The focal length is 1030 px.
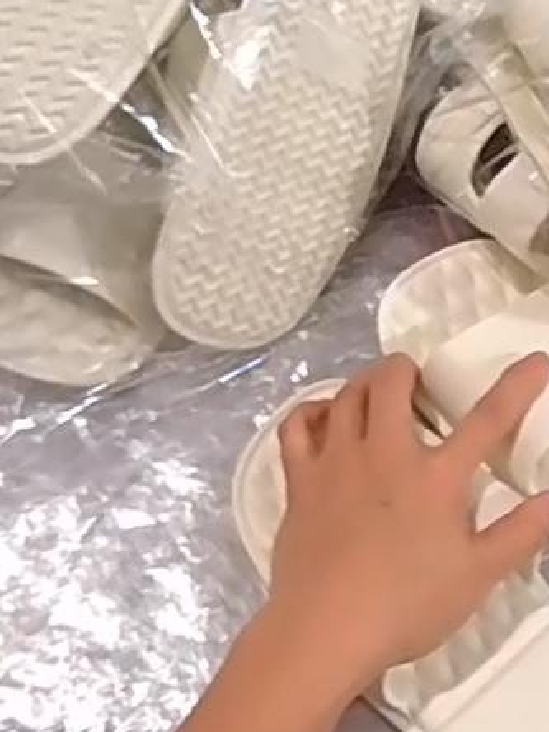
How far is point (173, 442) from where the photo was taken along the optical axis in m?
0.51

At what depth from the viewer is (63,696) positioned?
453 millimetres

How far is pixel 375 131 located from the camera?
52.0 cm

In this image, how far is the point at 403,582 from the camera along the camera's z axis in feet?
1.32

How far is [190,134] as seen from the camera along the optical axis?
0.46 m

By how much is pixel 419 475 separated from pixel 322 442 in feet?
0.17

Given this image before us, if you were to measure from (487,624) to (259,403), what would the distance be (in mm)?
155

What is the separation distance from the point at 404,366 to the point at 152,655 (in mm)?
175

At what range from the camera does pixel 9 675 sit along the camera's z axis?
461mm

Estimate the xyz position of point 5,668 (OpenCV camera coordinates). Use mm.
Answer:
(-117, 134, 462)

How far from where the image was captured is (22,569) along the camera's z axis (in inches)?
18.87

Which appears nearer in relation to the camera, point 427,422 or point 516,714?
point 516,714

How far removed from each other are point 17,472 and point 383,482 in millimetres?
175

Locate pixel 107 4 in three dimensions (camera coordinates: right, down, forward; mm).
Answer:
(-66, -147, 438)

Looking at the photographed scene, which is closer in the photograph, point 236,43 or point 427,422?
point 236,43

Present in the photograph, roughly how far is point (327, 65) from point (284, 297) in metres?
0.11

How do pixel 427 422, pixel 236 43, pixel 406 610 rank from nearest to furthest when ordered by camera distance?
pixel 406 610 → pixel 236 43 → pixel 427 422

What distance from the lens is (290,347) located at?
534 millimetres

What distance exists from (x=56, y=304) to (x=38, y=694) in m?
0.18

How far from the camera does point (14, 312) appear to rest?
19.81 inches

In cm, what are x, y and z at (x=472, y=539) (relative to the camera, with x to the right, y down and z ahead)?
(8.1, 7.1, 41.4)

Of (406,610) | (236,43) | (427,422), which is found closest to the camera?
(406,610)
